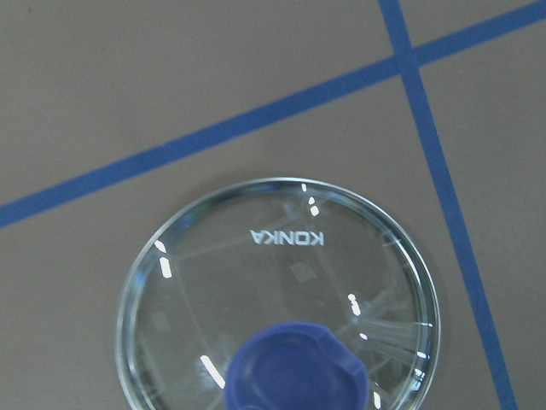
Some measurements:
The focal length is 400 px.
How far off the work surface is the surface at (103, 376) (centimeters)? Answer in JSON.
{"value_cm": 0.0}

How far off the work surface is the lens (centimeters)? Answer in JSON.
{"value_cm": 20.9}

